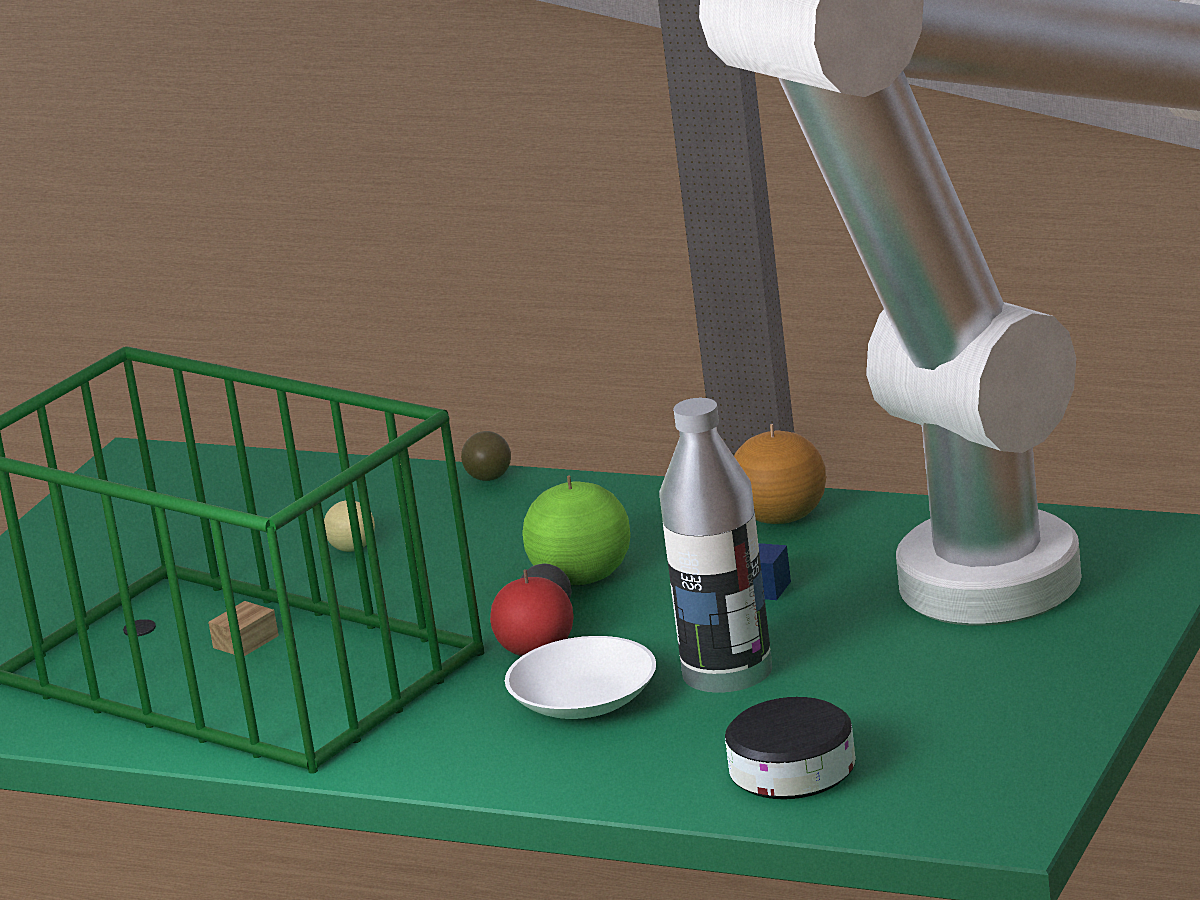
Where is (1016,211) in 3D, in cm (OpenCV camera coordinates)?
(58.2, -33.3, 535.0)

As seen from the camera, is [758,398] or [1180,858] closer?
[1180,858]

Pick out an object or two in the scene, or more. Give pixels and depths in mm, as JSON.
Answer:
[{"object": "coin", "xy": [142, 627], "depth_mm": 2882}, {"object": "block", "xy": [251, 627], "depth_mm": 2822}]

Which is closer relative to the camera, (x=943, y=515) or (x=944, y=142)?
(x=943, y=515)

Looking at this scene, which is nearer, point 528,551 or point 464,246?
point 528,551

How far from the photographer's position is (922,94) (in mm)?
5835

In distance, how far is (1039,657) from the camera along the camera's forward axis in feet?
8.76

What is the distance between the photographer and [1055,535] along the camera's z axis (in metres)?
2.76

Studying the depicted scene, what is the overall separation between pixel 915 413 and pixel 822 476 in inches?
8.11

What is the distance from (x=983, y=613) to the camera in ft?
8.91

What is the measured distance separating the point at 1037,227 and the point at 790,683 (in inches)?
105.86

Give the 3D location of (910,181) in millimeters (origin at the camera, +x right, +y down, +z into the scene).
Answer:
(208, -180, 2566)

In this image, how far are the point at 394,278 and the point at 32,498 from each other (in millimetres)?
756

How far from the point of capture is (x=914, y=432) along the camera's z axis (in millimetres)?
4721

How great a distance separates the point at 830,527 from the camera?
9.511 feet

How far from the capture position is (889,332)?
2.70 meters

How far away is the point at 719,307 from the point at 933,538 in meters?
1.75

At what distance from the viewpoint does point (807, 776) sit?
252.3 centimetres
